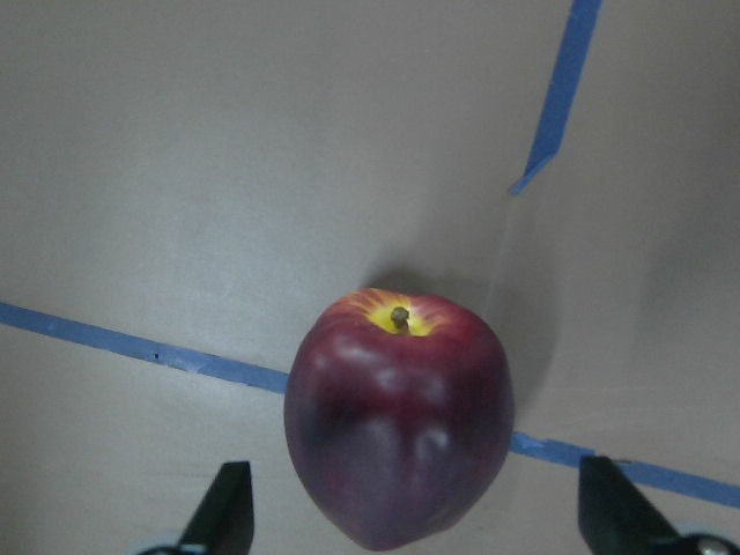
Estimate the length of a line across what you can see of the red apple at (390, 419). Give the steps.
Physical size ~ 7.5 cm
Opposite edges: (285, 419), (511, 419)
Apparent size = 511 - 285 = 226 px
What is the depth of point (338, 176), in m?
0.21
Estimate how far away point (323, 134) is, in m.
0.21
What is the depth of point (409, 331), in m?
0.17
